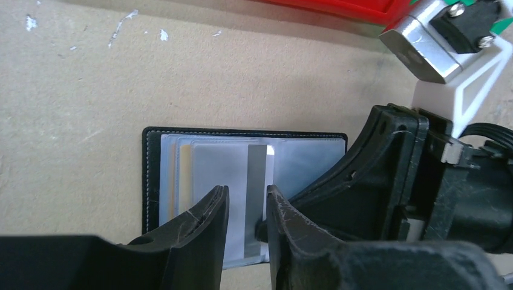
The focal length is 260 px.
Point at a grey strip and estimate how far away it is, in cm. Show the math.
Position in the image: (257, 150)
Opposite edges: (253, 256), (257, 145)
Size in the image = √((257 - 253)² + (256 - 145)²) = 111 px
Actual size ≈ 8.6 cm
Distance = focal length × actual size / size in the image = 260 × 8.6 / 111 = 20.1 cm
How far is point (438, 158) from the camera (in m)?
0.12
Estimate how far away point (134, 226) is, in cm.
17.1
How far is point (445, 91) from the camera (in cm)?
13.3
